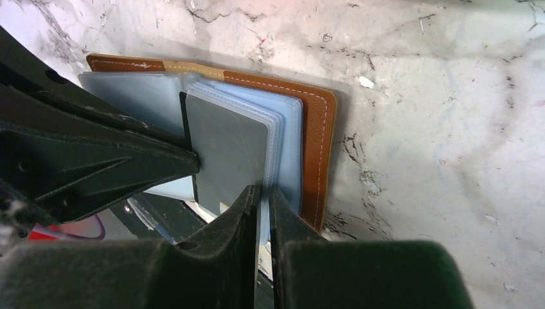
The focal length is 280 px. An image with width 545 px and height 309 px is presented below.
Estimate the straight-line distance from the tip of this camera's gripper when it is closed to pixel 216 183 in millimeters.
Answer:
36

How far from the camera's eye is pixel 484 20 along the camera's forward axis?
8.0 centimetres

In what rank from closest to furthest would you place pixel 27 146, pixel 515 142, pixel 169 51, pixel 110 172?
pixel 515 142
pixel 27 146
pixel 110 172
pixel 169 51

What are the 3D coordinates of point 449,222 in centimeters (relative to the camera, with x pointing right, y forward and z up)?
(6.8, 10.7, -2.6)

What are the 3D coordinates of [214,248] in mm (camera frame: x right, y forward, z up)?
(-15, 69, -23)

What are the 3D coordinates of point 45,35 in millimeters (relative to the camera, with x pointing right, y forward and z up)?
(-244, 295, 129)

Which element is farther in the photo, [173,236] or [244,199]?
[173,236]

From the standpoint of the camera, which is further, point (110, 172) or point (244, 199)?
point (110, 172)

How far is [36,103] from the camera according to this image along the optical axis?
0.395ft

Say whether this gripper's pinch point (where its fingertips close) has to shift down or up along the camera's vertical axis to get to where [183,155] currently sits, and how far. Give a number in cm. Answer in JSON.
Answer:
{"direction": "up", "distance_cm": 1.9}

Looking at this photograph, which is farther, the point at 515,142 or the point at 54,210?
the point at 54,210

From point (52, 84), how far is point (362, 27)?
14.3 centimetres

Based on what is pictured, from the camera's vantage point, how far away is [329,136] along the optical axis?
0.389ft

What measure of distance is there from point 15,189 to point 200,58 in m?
0.110

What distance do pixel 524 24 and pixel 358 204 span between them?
85 millimetres

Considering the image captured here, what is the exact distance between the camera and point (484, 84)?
85 millimetres

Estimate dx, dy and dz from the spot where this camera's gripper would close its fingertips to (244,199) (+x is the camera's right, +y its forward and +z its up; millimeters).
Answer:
(-7, -31, 0)

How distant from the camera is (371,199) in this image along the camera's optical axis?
124mm

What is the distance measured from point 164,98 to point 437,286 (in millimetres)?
150

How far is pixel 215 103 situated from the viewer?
0.450ft

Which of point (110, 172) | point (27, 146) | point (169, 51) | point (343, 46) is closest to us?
point (343, 46)

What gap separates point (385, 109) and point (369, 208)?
4.6 centimetres

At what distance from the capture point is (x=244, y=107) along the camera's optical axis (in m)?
0.130

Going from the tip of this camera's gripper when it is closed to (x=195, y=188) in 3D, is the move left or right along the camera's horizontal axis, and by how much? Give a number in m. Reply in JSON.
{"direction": "left", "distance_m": 0.047}

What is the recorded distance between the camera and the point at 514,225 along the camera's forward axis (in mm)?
94

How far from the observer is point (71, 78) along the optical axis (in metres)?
0.294
